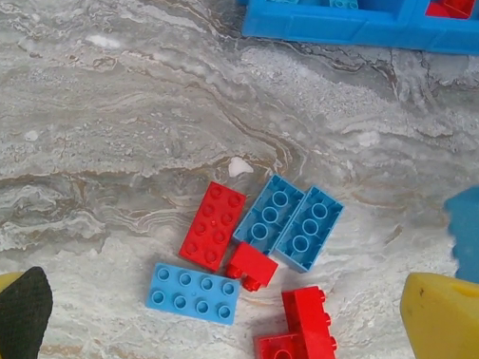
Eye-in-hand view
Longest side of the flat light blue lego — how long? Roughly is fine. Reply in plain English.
63 millimetres or so.

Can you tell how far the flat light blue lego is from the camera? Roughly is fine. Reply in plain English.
About 268 millimetres from the camera.

